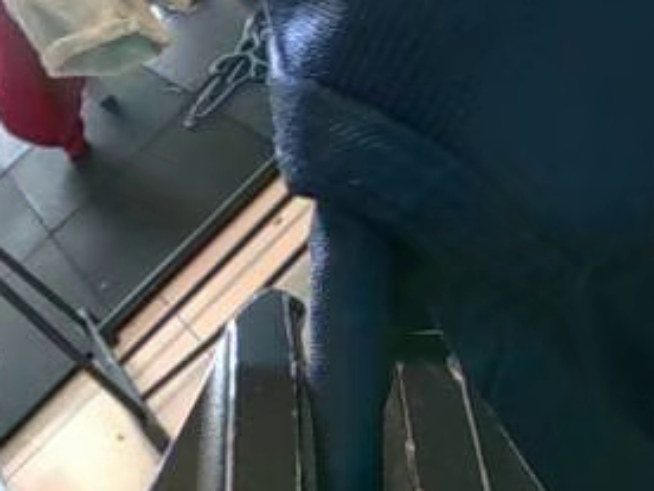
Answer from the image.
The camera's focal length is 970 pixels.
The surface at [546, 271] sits 4 inches from the camera.
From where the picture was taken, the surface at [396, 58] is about 4 inches away.
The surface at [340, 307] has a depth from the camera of 3 inches.
